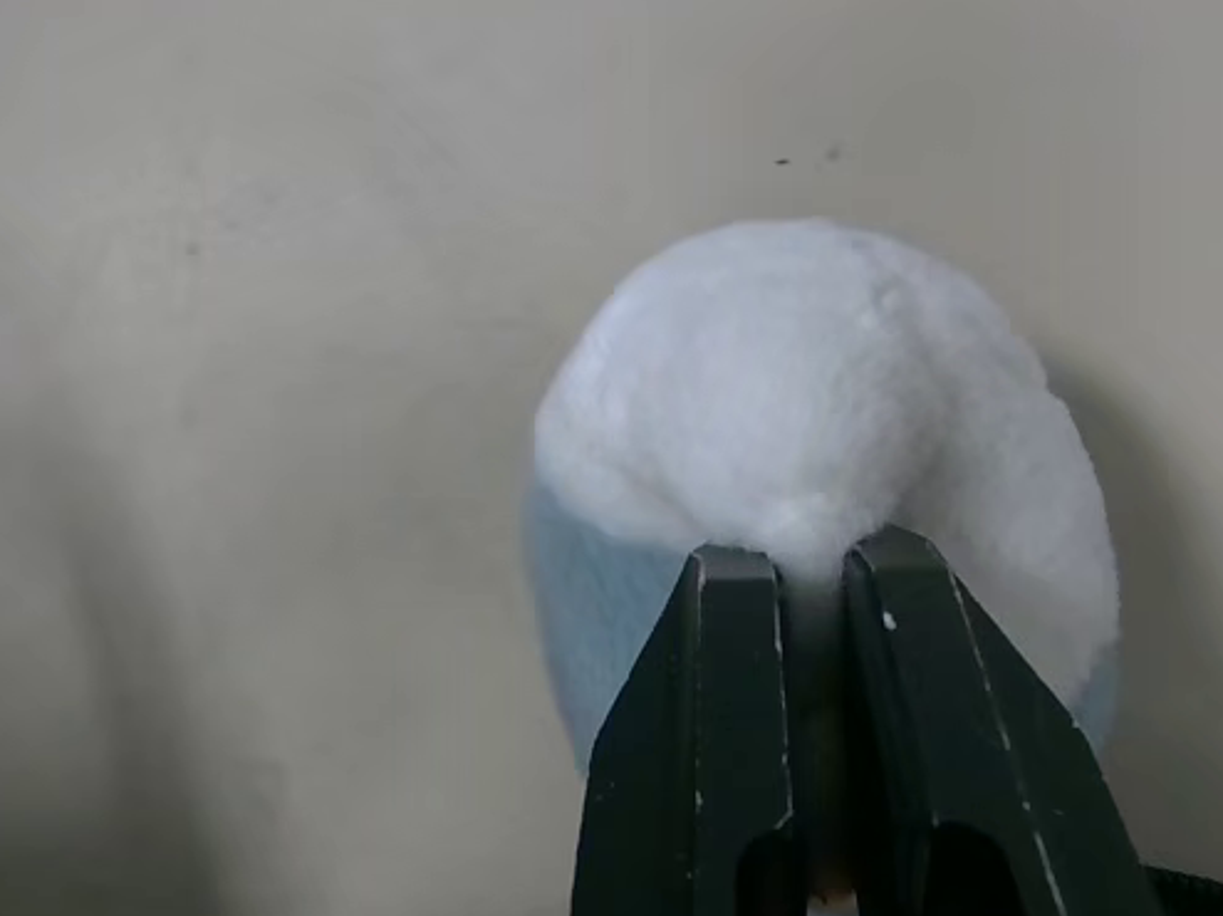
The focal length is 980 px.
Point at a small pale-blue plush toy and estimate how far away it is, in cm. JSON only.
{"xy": [788, 389], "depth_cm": 9.3}
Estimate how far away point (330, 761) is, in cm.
16.0
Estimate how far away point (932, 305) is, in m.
0.105
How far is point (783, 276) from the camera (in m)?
0.104
